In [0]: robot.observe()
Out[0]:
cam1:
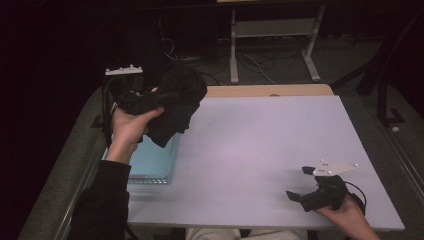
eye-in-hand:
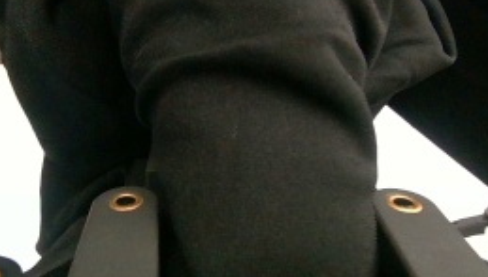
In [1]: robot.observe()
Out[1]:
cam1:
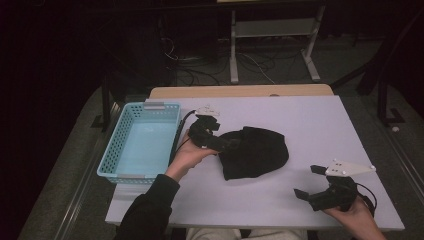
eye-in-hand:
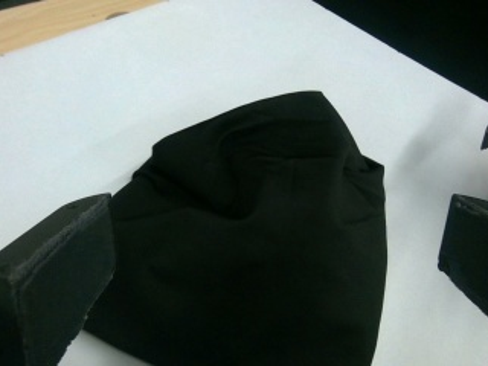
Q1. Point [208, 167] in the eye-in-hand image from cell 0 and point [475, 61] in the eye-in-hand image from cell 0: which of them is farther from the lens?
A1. Point [475, 61] in the eye-in-hand image from cell 0

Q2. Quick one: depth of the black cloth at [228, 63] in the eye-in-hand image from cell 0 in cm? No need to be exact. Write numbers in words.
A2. Seven centimetres

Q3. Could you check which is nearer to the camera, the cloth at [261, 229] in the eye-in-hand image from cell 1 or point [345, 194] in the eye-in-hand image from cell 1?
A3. The cloth at [261, 229] in the eye-in-hand image from cell 1

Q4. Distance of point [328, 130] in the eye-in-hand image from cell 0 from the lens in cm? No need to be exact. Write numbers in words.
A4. Seven centimetres

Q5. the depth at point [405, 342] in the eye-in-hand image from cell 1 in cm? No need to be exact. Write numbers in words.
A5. Twenty-three centimetres

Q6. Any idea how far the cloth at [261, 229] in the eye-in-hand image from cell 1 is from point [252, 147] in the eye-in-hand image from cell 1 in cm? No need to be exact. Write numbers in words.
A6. Seven centimetres

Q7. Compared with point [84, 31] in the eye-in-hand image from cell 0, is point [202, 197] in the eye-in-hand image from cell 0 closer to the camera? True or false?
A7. True

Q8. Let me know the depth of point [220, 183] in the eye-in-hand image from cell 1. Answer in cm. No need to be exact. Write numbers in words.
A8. Twenty-two centimetres

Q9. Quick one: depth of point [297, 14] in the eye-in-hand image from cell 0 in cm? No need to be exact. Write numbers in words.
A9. Eight centimetres

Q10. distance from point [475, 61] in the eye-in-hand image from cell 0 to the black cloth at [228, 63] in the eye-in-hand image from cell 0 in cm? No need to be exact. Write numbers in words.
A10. One hundred thirty-seven centimetres

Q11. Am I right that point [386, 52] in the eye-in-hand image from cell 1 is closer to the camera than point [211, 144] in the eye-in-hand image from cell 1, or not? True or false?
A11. False

